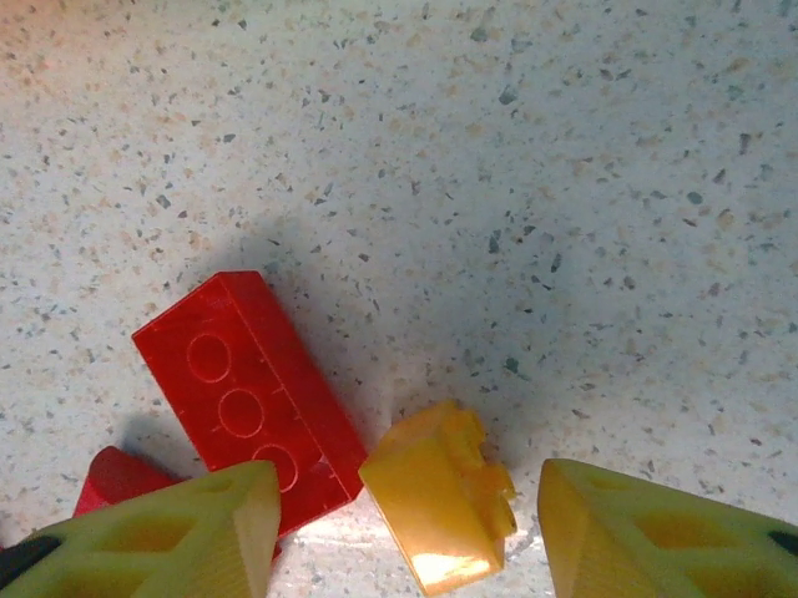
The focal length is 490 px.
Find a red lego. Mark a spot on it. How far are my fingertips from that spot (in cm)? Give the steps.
Where the fingertips would meet: pixel (408, 485), depth ≈ 9.3 cm
Red lego: pixel (249, 386), depth ≈ 12.1 cm
Forward = object depth − fingertip depth = 12.1 − 9.3 = 2.8 cm
Right of the fingertips ≈ -3.9 cm
Down from the fingertips ≈ -1.4 cm
Distance = √(forward² + right² + down²) = √(2.8² + (-3.9)² + (-1.4)²) = 5.0 cm
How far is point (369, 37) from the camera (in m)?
0.128
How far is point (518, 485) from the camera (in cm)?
12.9
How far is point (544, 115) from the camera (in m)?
0.120
